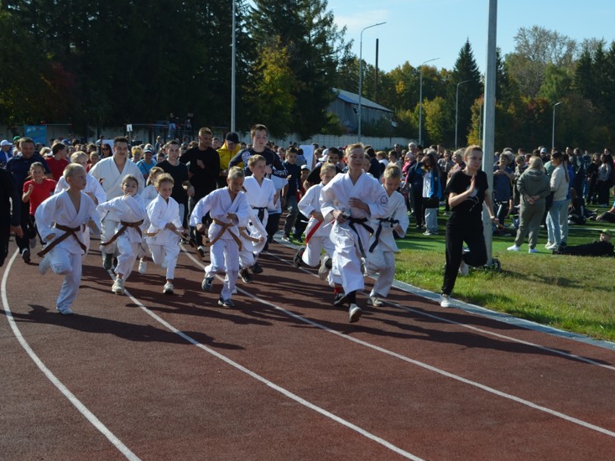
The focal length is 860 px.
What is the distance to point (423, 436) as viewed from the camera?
623cm

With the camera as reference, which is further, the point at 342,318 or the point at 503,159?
the point at 503,159

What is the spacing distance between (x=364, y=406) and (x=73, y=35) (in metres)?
54.1

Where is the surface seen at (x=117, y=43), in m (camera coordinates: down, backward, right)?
(-12.73, -57.97, -12.87)

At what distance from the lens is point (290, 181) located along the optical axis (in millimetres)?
18394

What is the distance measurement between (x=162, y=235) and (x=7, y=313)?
107 inches

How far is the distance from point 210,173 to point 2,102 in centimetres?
3801

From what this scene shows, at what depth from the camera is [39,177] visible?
44.4 ft

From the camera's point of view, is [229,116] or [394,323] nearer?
[394,323]

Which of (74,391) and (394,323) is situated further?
(394,323)

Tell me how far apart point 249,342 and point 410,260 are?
6885mm

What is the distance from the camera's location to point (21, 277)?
1314cm

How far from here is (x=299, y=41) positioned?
7885cm

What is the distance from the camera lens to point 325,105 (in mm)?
78823

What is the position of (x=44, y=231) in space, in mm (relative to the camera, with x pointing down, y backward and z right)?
(15, -10441, -3209)

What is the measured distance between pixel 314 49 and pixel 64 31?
28.5 metres

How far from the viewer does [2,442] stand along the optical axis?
5919 mm

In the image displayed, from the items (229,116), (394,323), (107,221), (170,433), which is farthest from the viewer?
(229,116)

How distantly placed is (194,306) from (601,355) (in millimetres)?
5003

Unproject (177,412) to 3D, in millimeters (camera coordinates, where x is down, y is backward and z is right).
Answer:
(1412, -6643, -1006)

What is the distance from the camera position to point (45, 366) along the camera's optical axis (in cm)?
794

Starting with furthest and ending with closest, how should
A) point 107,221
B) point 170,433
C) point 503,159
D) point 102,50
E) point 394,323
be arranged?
1. point 102,50
2. point 503,159
3. point 107,221
4. point 394,323
5. point 170,433

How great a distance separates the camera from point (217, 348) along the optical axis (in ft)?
28.8
